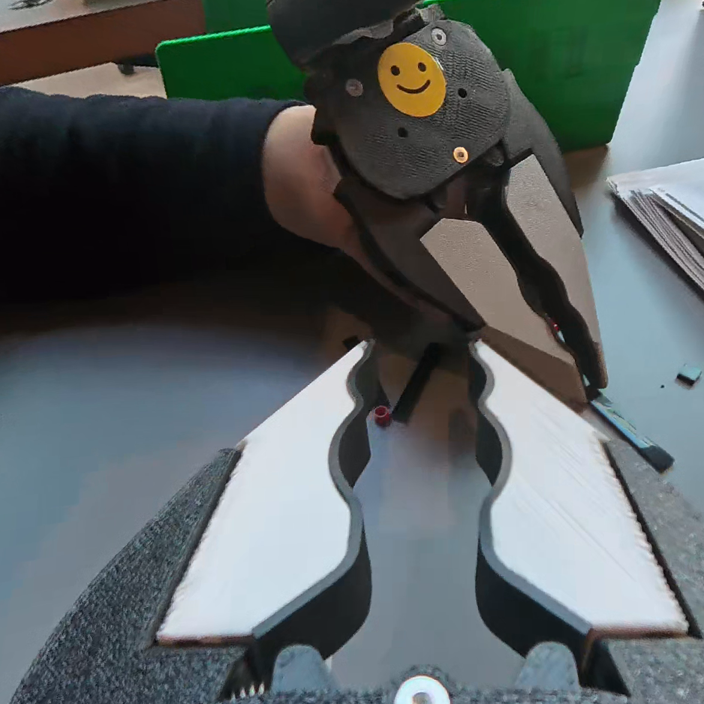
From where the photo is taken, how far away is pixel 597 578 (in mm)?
62

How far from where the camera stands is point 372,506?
7.58 inches

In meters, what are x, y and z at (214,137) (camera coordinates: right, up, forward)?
(-0.059, 0.097, 0.249)

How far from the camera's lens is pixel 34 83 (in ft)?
1.925

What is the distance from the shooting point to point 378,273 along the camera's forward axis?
218 millimetres

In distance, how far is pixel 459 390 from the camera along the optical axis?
0.725 feet

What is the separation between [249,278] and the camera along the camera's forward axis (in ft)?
1.013

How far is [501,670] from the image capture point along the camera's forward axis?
143mm

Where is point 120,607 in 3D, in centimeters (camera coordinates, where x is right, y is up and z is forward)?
(-3.0, -3.5, 6.8)

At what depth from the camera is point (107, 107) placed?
0.883ft

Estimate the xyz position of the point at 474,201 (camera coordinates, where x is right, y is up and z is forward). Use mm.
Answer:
(55, 62, 205)

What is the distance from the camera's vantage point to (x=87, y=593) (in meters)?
0.071
